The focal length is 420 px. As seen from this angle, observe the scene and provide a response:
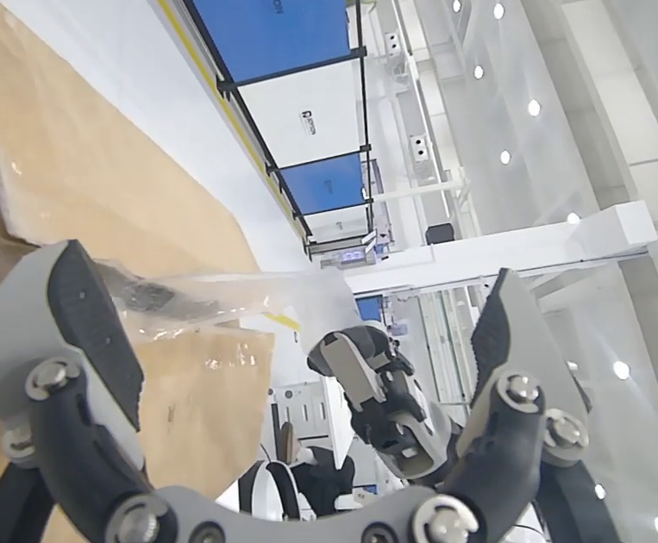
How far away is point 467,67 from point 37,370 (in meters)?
8.094

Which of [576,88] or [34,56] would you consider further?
[576,88]

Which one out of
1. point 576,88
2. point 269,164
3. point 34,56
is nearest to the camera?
point 34,56

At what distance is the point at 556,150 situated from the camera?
563.1 cm

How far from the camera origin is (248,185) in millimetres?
3715

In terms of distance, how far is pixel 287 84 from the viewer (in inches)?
127.55

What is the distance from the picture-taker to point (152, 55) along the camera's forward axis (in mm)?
2042

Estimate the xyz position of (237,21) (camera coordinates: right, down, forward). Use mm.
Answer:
(-600, -1661, 2586)

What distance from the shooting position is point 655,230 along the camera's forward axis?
4.450 m

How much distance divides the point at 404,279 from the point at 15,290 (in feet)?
20.663

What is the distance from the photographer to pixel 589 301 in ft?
19.139

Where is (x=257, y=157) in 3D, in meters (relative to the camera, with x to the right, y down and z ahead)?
(-0.718, -1.162, 4.092)

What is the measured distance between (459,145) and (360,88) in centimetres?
417.3

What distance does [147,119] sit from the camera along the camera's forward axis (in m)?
1.927

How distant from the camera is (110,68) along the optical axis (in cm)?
164.4

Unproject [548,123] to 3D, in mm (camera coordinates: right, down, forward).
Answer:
(2945, -1990, 5623)

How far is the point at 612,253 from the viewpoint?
471.9cm

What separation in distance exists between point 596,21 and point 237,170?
15.277 ft

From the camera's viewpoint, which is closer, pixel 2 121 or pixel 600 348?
pixel 2 121

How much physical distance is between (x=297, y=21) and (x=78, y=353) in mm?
3084

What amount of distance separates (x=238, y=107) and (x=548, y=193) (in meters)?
4.499

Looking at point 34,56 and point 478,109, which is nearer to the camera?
point 34,56

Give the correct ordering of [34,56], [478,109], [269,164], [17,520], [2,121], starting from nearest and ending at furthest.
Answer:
[17,520], [2,121], [34,56], [269,164], [478,109]
